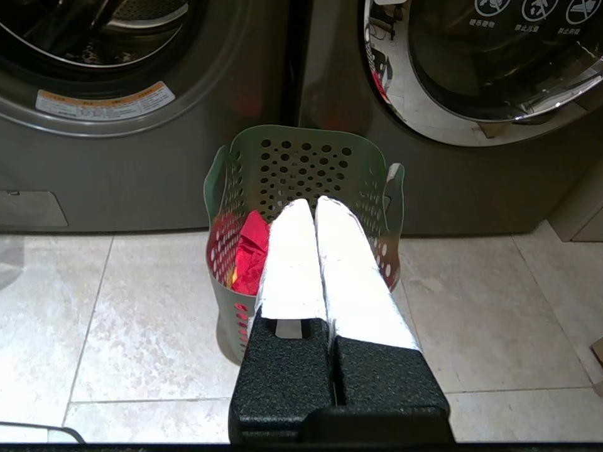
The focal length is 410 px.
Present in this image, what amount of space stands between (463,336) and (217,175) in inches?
24.81

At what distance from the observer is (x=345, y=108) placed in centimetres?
76.4

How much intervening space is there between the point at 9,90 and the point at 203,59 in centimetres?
34.6

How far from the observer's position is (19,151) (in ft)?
2.421

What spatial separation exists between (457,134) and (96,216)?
0.787m

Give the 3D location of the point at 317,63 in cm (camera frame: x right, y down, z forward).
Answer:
(2.6, -28.1, 70.1)

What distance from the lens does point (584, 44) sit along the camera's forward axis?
0.723 meters

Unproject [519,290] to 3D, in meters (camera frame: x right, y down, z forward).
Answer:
(0.518, 0.154, 0.994)

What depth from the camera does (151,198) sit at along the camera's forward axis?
2.890 ft

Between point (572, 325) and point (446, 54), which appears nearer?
point (446, 54)

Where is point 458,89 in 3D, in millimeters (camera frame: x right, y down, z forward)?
(288, -253, 764)

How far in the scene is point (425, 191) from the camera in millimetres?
935

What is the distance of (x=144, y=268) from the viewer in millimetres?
910

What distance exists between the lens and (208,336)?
0.827m

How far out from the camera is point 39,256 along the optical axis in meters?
0.888

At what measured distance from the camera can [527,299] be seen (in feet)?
3.217

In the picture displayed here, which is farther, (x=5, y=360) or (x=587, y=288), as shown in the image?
(x=587, y=288)

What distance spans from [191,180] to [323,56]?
379mm

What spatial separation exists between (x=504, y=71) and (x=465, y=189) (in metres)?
0.272

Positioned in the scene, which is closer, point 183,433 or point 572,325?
point 183,433

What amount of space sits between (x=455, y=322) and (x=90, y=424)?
756 mm
